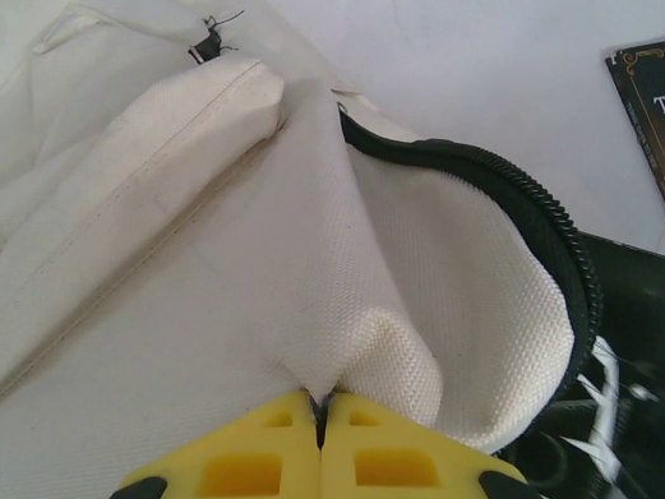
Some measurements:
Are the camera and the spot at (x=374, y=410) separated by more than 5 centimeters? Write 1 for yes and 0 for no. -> 1
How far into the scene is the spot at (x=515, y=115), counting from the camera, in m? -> Approximately 0.358 meters
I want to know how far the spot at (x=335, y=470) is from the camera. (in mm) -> Approximately 66 millimeters
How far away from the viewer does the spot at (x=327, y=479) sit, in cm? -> Approximately 6.4 centimeters
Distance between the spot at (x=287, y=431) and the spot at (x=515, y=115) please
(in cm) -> Approximately 33.7 centimeters
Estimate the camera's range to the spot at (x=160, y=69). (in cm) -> Approximately 30.7 centimeters
